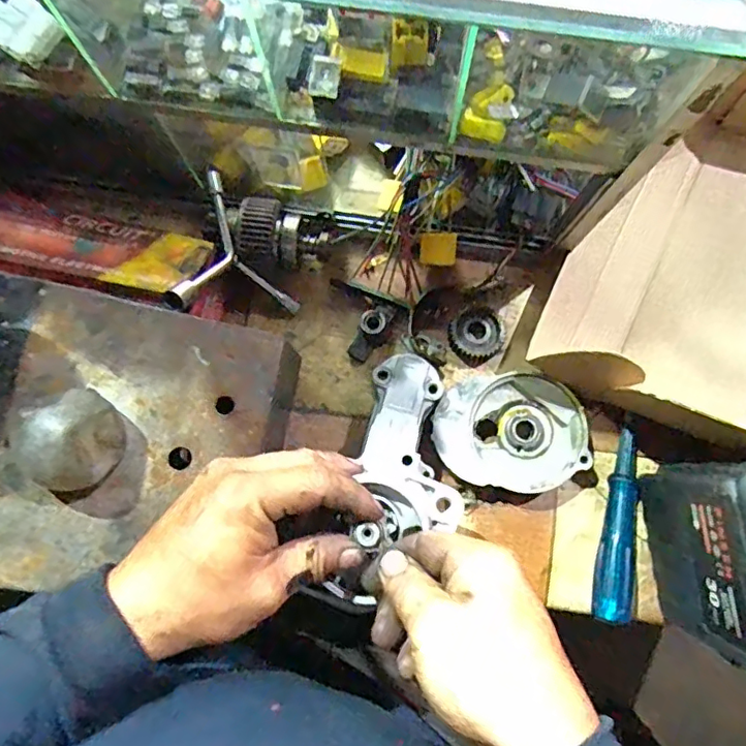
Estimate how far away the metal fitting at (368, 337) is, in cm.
46.3
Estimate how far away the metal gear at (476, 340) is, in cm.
45.8
